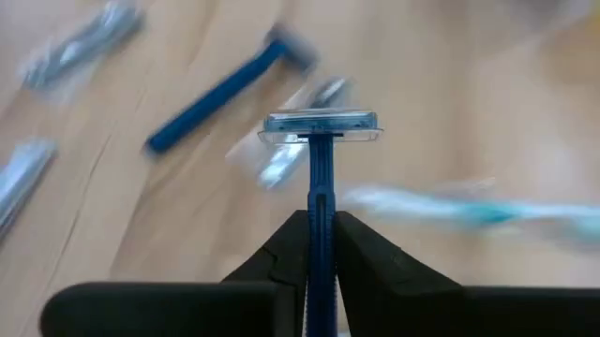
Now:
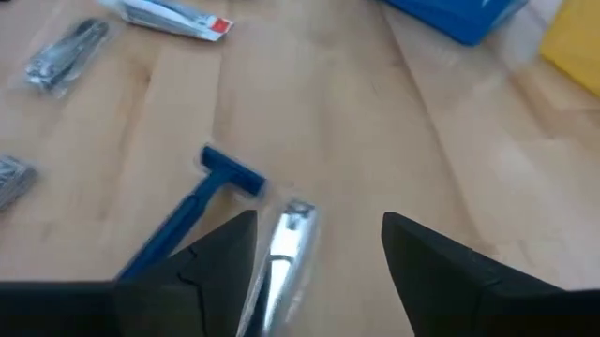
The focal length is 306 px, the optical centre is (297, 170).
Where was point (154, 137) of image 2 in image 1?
[232, 12]
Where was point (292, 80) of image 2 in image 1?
out of view
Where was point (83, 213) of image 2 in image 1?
[177, 57]
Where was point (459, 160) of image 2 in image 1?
[477, 78]
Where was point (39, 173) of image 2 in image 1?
[146, 23]
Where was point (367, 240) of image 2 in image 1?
[383, 117]
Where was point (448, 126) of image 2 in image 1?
[477, 51]
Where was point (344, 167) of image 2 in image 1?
[379, 64]
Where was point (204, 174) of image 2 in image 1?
[267, 44]
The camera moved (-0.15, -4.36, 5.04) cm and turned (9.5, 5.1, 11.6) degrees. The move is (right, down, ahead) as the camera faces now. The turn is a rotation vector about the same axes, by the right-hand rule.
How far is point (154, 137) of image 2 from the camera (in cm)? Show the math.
Same point in image 1: (232, 12)
Lens distortion: small
Corrected for the turn = (232, 12) rotated by (-9.5, -5.1, -11.6) degrees = (184, 86)
Parallax in y = 86 - 137 = -51 px
Pixels from centre = 86 - 170 = -84 px
Depth = (focal length * move down - pixels from centre * move ahead) / parallax = (306 * (-4.36) - (-84) * 5.04) / (-51) = (-1334.16 - (-423.36)) / (-51) = -910.8 / (-51) = 17.9 cm
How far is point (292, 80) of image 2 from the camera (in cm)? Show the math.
Same point in image 1: out of view, so can't triangulate
Depth ~ 21.1 cm
